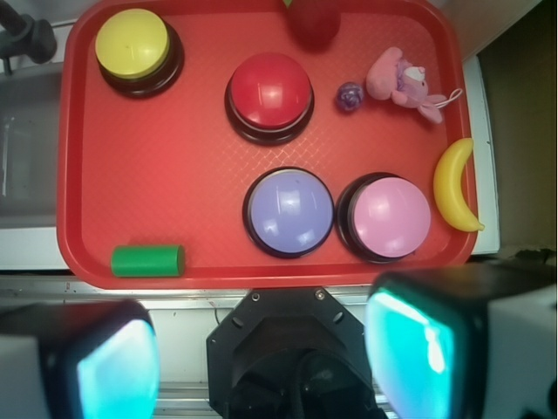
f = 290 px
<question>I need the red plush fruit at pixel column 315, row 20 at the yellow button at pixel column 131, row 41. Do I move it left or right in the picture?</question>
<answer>left</answer>
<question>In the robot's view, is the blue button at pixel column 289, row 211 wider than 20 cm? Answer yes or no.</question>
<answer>no</answer>
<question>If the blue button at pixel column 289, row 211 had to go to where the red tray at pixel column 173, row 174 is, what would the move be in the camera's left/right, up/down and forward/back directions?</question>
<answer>11.1 cm to the left / 3.8 cm up / 3.8 cm forward</answer>
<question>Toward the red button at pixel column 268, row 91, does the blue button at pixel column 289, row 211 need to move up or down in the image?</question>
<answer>up</answer>
